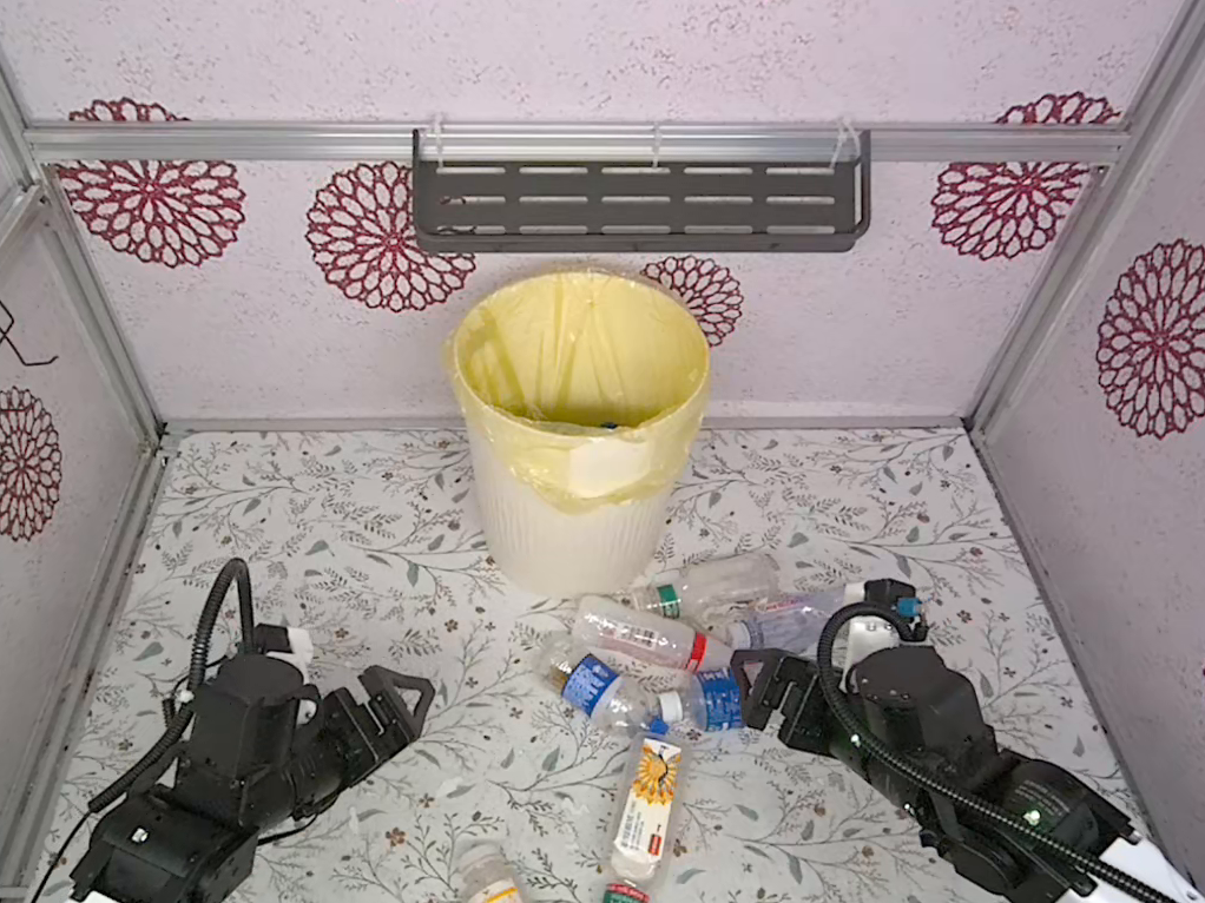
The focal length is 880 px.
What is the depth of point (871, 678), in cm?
57.2
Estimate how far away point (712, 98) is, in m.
0.927
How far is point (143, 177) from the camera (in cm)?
99.1
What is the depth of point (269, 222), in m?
1.036
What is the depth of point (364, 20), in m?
0.866
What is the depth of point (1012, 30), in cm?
87.8
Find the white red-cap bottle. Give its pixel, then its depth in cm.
(646, 630), 96.0 cm
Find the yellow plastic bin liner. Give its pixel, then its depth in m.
(584, 387), 1.079 m
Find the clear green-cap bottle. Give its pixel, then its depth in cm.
(738, 577), 107.5 cm
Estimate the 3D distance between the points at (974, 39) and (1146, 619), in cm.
64.7
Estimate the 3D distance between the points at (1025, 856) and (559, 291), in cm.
70.3
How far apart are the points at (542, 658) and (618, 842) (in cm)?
22.7
